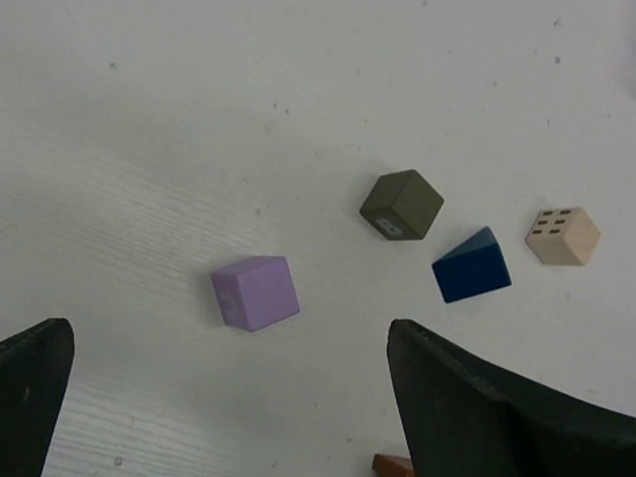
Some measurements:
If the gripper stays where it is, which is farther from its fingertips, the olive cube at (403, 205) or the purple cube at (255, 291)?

olive cube

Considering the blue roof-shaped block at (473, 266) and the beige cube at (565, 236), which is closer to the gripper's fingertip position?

blue roof-shaped block

